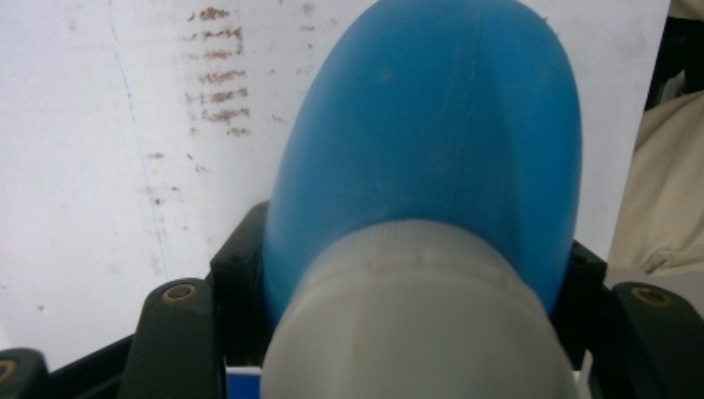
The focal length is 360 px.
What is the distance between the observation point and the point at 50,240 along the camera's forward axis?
25.0 cm

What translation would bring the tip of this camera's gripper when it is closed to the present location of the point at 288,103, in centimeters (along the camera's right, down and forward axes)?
(-4.7, -6.4, 10.0)

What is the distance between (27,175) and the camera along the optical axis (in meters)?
0.237

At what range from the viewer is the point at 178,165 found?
0.230 m

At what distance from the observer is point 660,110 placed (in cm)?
37.1

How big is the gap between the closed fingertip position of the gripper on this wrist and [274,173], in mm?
130

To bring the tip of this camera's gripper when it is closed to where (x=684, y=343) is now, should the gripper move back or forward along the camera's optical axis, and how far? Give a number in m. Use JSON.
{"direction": "back", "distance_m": 0.053}

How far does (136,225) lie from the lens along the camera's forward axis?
0.244m

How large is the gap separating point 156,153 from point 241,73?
7.7cm

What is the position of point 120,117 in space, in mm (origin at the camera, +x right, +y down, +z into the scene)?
(-144, -51, 222)

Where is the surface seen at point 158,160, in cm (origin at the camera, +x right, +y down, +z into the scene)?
(-12.4, -2.5, 22.9)

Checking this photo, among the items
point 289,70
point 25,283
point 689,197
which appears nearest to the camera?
point 289,70

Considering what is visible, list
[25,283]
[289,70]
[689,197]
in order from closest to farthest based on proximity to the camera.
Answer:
[289,70], [25,283], [689,197]

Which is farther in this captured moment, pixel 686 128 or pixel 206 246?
pixel 686 128

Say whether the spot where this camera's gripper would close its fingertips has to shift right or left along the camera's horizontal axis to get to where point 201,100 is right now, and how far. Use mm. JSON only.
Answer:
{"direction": "left", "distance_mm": 100}

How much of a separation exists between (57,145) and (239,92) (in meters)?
0.128

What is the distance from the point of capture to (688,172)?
1.094 feet

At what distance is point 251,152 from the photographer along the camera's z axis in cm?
22.3

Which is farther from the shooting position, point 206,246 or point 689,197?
point 689,197

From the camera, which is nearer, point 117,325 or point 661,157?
point 117,325

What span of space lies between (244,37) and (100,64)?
0.297 feet

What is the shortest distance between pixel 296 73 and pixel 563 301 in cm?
17.7

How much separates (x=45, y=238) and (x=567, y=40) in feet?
1.163

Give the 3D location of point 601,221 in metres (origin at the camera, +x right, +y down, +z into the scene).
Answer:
(0.155, 0.013, 0.222)

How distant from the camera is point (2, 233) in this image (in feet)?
0.817

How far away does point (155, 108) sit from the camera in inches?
8.62

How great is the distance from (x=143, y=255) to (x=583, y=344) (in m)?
0.260
